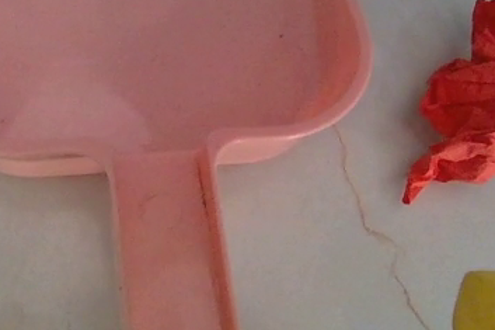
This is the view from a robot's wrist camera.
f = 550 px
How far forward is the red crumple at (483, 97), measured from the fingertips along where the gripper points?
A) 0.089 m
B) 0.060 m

A) 0.089 m

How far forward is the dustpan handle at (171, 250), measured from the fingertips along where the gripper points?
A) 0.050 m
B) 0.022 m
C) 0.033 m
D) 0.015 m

C) 0.033 m

